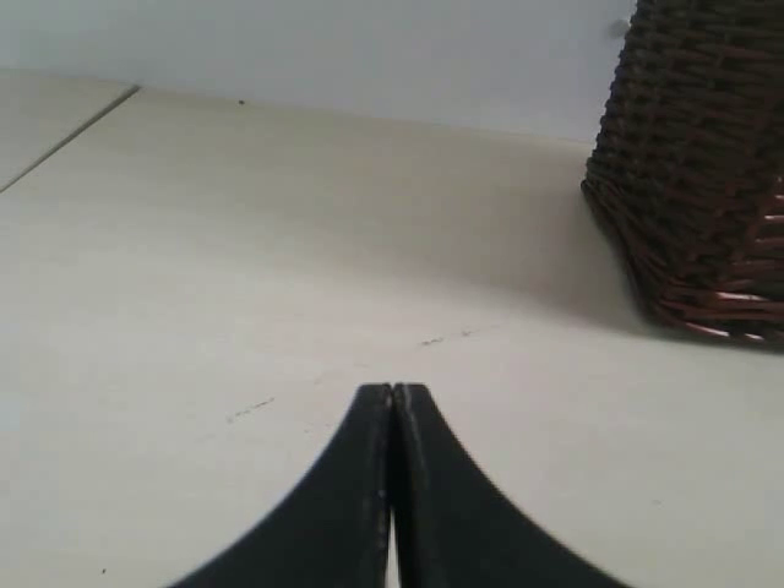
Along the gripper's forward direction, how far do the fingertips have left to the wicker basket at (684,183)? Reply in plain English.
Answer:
The gripper's remaining advance to be level with the wicker basket is 0.29 m.
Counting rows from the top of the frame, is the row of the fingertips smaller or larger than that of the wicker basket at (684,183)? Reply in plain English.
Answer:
The row number is larger for the fingertips.
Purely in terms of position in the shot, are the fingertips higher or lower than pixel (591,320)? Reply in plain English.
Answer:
In the shot, the fingertips appear lower than pixel (591,320).
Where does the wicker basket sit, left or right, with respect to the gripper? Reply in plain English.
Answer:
Horizontally, the wicker basket is offset from the gripper to the right.
